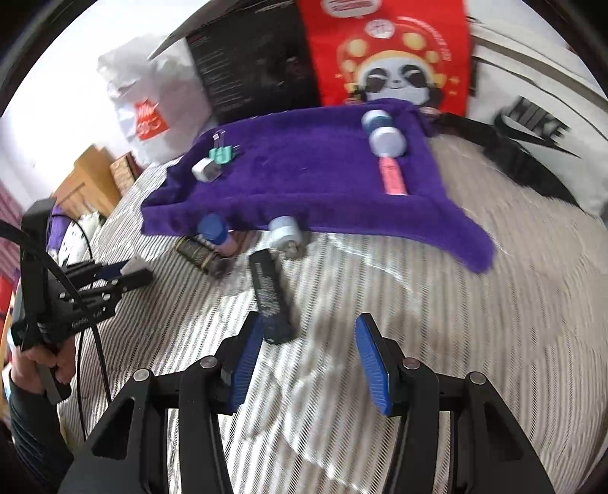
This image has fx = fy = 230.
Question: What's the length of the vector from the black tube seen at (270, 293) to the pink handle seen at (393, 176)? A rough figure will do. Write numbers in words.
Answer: Fifteen centimetres.

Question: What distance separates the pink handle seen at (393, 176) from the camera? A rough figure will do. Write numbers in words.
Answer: Twenty centimetres.

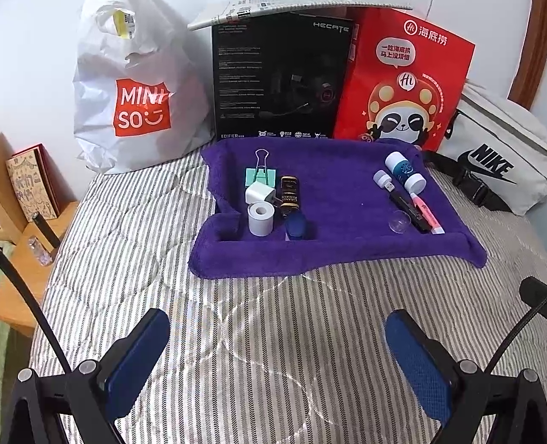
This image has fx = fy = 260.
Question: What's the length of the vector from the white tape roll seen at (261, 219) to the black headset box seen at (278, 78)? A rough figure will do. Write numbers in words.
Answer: Twenty-four centimetres.

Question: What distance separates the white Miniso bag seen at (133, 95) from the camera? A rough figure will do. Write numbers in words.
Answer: Twenty-nine centimetres.

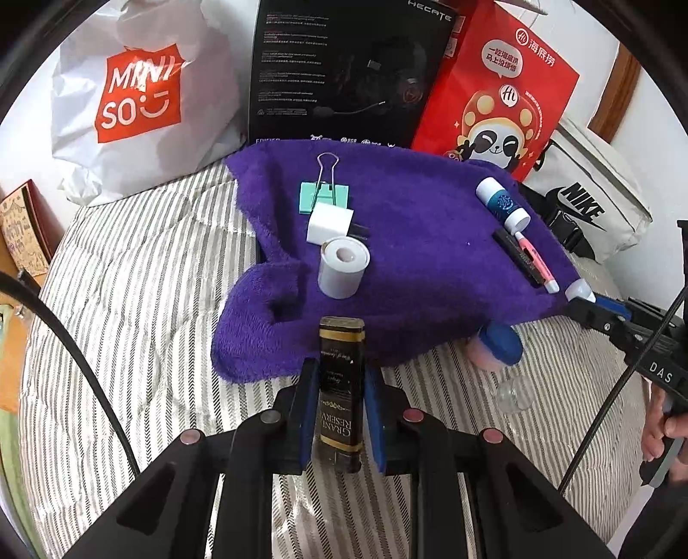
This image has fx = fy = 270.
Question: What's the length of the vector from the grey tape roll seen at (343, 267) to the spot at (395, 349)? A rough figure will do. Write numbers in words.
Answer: Six centimetres.

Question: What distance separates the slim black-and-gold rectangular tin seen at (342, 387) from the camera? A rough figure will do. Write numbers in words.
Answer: Eleven centimetres.

